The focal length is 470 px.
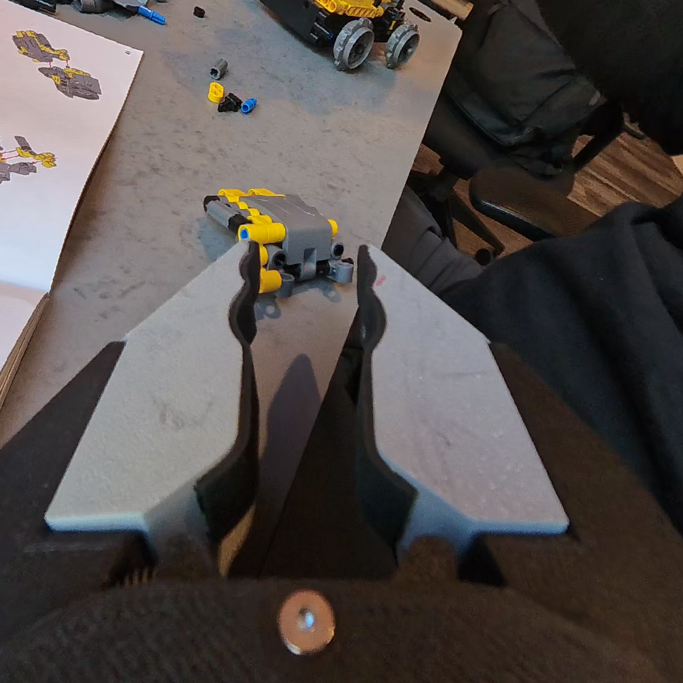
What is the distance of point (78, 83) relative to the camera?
0.653ft

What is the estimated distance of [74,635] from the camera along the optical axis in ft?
0.17

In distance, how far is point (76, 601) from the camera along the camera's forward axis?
0.06m

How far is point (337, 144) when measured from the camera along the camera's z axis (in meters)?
0.28

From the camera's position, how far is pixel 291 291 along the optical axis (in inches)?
7.14

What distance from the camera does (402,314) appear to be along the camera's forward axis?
0.10 meters

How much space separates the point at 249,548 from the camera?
13.0 cm

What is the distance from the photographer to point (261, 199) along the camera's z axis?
0.616 ft

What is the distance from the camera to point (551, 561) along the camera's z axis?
65 millimetres

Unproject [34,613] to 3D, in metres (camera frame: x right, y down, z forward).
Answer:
(-0.036, 0.030, 0.055)
